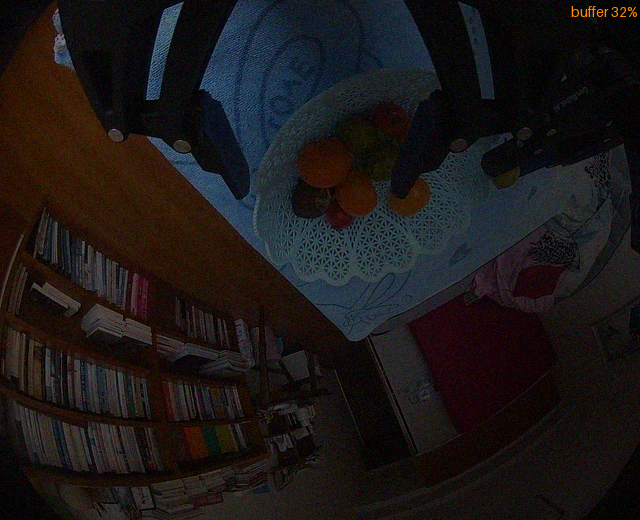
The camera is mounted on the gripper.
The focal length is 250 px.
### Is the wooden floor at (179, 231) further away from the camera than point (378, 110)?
Yes.

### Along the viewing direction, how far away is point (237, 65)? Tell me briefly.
Relative to the camera, point (237, 65) sits at a depth of 4.5 inches.

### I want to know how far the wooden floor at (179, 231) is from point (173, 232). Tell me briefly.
The vector from the wooden floor at (179, 231) to point (173, 232) has a length of 1.2 inches.

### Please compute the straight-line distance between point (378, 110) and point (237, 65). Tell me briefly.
The actual distance between point (378, 110) and point (237, 65) is close to 3.9 inches.

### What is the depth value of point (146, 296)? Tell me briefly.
From the lens, point (146, 296) is about 42.5 inches away.

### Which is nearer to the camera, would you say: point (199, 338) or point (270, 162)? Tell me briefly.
Between point (199, 338) and point (270, 162), the one that comes first in depth is point (270, 162).

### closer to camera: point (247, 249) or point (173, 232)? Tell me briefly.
Of point (173, 232) and point (247, 249), the one nearer the lens is point (173, 232).

